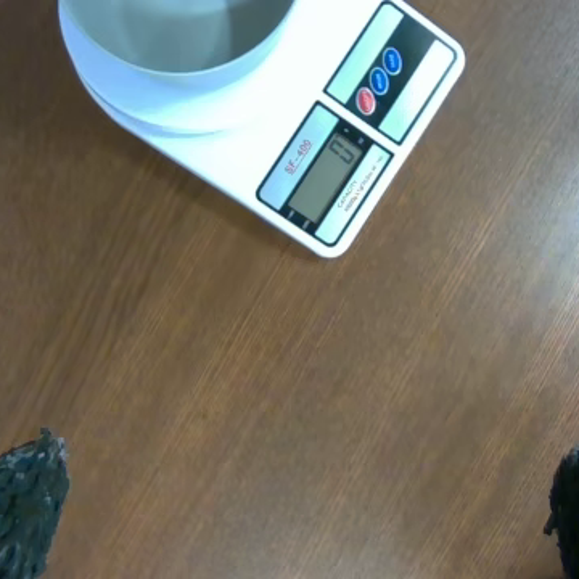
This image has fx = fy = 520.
In gripper-forward terms, how far away is the scale located at 296,135 from the tips in centimetres? Just the number. Answer: 24.1
In gripper-forward terms, how far away is the display located at 333,168 from the tips in centimetres? Just the number. Answer: 23.7
Which way should the end effector shift to line up with the scale located at 296,135, left or right? Answer: left
What left/right and up/down correction puts the display located at 333,168 dead ahead of the jaws in centimetres? Just the number. Positive means right and down. Answer: +0.9, -0.2
In the gripper's frame, where vertically is the scale located at 296,135 compared with the gripper's line of pointing in centimetres? Just the number. Use signs: + is down. Answer: -1.9
